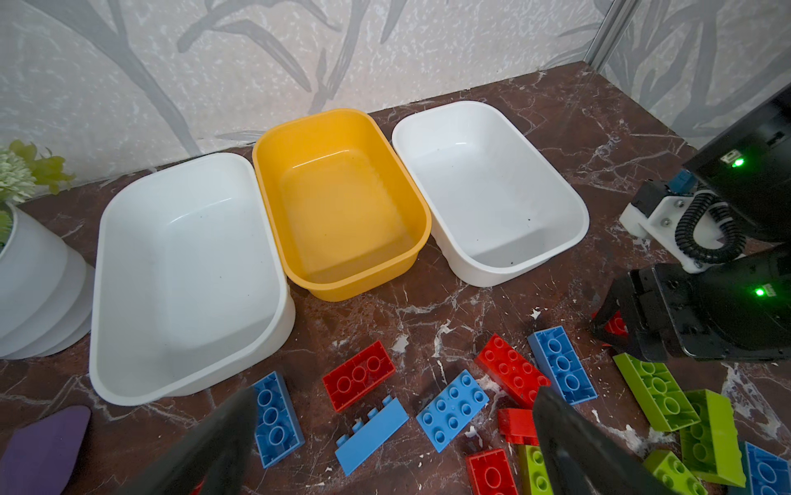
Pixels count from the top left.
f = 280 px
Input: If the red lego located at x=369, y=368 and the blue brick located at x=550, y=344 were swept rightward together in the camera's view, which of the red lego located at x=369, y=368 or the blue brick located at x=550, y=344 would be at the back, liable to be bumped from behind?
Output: The red lego.
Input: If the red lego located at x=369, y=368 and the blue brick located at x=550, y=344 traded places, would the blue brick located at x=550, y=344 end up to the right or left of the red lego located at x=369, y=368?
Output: Left.
